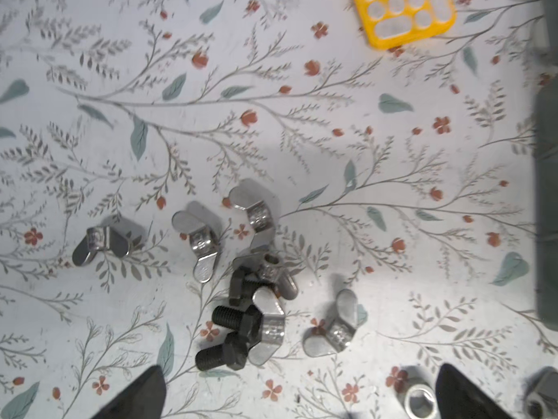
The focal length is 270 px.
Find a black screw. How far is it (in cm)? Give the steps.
Location: (228, 353)
Opposite edges: (199, 351), (247, 350)
Size in pixels = √((247 − 199)² + (351 − 350)²) = 48 px
Real size ≈ 3.6 cm
Depth = focal length × real size ÷ size in pixels = 270 × 3.6 ÷ 48 = 20.2 cm
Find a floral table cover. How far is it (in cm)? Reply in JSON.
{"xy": [101, 100], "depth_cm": 25.0}
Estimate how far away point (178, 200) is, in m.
0.23
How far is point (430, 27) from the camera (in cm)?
25.1
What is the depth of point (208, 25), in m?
0.27
